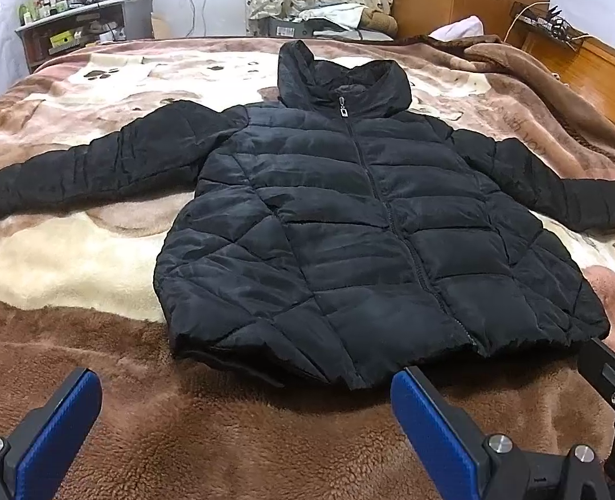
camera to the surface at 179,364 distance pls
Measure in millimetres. 277
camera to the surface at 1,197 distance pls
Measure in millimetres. 360
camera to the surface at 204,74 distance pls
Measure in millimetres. 839
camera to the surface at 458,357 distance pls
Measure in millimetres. 246
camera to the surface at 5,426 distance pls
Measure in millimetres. 157
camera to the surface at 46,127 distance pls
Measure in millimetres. 544
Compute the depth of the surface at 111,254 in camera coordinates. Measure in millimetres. 348
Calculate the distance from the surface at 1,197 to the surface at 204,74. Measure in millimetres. 646
